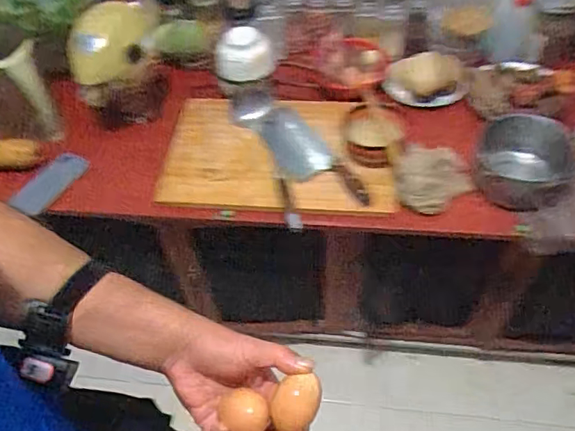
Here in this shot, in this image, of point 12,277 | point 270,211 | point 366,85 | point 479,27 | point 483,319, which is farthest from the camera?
point 483,319

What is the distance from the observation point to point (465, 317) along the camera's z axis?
1398 millimetres

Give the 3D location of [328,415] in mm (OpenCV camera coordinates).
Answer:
(117, 570, 1455)

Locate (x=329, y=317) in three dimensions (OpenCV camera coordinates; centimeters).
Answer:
(12.0, 29.4, 147.1)

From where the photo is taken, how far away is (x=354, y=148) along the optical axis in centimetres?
100.4

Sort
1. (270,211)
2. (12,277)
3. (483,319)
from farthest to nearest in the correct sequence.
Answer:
(483,319) → (270,211) → (12,277)

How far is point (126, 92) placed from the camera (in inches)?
44.47

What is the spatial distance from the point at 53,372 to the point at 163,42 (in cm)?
92.1

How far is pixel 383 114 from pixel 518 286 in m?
0.591

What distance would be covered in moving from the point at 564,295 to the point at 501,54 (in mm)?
616

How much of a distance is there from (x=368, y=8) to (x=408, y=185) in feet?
1.687

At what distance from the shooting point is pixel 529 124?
101.5 centimetres

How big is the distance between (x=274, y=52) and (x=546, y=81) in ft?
2.013

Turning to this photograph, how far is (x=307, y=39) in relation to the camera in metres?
1.225

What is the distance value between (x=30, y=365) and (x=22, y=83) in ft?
2.456

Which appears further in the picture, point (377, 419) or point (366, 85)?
point (377, 419)

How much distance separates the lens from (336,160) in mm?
1016

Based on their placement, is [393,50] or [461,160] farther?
[393,50]

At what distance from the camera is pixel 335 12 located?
1220 millimetres

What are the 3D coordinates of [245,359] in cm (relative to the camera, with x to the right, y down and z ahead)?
(-3.9, 13.2, 46.5)

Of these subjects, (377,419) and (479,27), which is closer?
(479,27)

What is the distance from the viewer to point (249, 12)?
1.230 metres

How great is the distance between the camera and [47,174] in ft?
3.548
